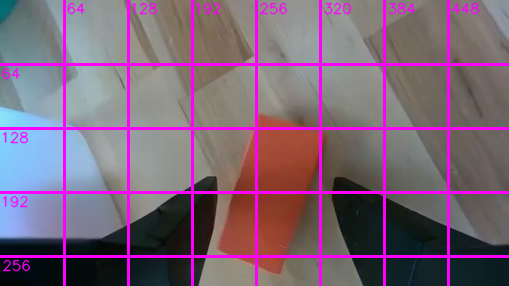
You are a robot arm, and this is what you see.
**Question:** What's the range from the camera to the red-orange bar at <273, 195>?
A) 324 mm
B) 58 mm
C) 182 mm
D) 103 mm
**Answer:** D

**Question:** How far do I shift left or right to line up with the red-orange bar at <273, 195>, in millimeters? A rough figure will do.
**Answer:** Left: 3 mm

